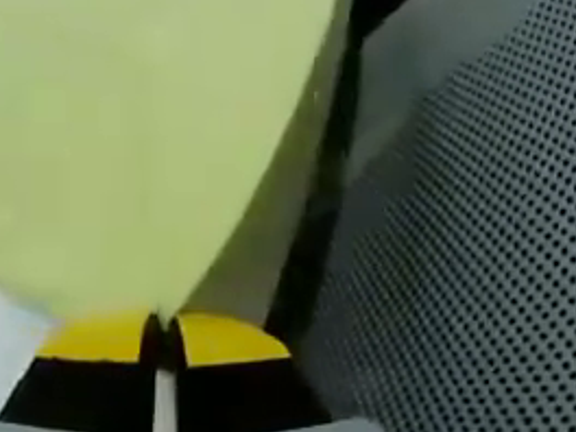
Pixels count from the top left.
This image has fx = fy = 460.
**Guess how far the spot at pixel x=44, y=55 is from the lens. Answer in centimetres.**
The spot at pixel x=44, y=55 lies at roughly 18.6 cm from the camera.

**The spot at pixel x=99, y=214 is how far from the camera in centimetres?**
As far as I can tell, the spot at pixel x=99, y=214 is 17.1 cm from the camera.

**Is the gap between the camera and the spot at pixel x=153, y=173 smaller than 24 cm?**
yes

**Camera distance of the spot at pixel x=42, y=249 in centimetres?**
In this image, the depth of the spot at pixel x=42, y=249 is roughly 16.3 cm.

